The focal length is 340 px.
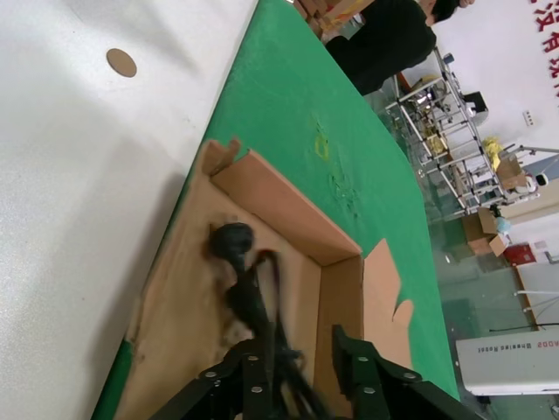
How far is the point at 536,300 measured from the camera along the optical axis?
5.405 m

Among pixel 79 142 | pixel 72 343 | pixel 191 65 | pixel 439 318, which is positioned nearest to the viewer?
pixel 72 343

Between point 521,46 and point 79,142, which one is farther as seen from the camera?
point 521,46

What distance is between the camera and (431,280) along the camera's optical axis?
0.679 m

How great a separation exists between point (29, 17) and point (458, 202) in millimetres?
5551

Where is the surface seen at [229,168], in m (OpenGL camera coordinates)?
(-0.044, 0.036, -0.287)

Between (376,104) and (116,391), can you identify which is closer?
(116,391)

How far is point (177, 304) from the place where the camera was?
9.39 inches

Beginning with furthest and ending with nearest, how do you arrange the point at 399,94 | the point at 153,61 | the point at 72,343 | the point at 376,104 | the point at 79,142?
the point at 399,94
the point at 376,104
the point at 153,61
the point at 79,142
the point at 72,343

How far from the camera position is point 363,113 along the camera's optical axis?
721 millimetres

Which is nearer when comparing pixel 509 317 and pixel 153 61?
pixel 153 61

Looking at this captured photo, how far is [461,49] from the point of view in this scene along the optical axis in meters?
4.342

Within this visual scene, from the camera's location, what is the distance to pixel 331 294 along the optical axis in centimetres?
36.6

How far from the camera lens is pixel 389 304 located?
1.539 feet

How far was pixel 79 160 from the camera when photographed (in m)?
0.228

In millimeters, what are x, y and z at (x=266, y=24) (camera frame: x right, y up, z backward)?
(-22, 279, -508)

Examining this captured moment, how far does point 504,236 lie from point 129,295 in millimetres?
5643

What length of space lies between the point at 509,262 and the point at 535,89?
9.314ft

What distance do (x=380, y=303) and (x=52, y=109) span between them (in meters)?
0.382

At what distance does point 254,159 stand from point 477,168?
5310 millimetres

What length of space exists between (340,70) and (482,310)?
4.171m

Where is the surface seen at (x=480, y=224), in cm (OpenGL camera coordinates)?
(284.2, -17.6, -484.3)

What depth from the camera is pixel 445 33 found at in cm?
427.5
